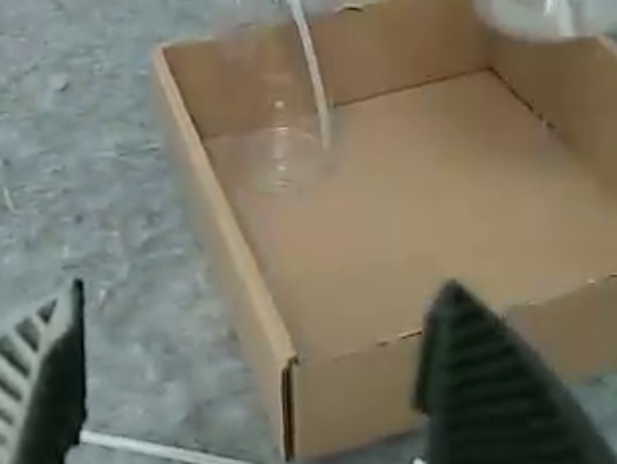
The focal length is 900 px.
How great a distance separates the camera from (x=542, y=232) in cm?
33.3

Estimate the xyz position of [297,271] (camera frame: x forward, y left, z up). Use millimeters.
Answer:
(322, 4, -14)

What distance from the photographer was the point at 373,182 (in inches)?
13.86

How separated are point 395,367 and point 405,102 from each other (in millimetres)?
165

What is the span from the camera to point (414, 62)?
0.382 m

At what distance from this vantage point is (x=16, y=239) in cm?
33.7

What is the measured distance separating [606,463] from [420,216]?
24.3 centimetres

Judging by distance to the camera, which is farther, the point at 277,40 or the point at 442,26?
the point at 442,26

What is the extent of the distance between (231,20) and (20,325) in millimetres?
211

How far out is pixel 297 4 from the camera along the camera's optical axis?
299 millimetres

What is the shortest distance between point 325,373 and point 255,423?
2.11 inches

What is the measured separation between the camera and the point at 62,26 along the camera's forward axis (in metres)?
0.442

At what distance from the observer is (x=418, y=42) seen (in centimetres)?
37.5

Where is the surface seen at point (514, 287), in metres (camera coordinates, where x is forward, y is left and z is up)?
(0.317, -0.068, -0.018)

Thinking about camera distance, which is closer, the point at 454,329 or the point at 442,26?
the point at 454,329

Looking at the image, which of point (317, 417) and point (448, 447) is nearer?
point (448, 447)

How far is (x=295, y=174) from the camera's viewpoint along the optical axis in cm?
35.6

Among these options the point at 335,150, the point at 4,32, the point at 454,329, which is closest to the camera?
the point at 454,329

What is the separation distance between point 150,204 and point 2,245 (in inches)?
2.33

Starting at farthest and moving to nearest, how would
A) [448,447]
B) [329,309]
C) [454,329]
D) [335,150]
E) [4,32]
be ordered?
[4,32], [335,150], [329,309], [454,329], [448,447]

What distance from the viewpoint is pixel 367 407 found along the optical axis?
0.257 m

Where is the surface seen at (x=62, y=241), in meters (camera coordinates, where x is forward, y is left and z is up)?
(0.335, 0.093, -0.004)
